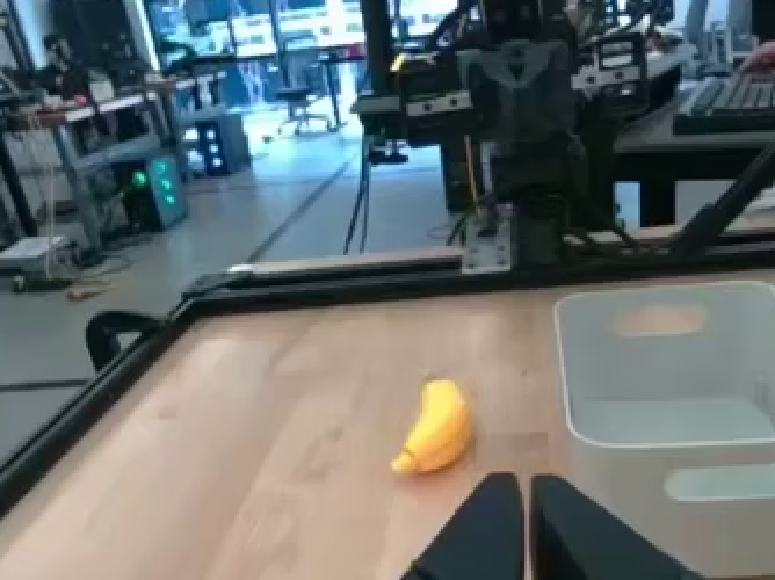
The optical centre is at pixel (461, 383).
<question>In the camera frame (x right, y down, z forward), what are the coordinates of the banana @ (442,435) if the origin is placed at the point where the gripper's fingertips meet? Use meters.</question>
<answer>[-0.022, 0.012, 0.353]</answer>
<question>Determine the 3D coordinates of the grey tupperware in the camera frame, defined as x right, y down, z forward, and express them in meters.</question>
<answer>[0.107, 0.029, 0.310]</answer>
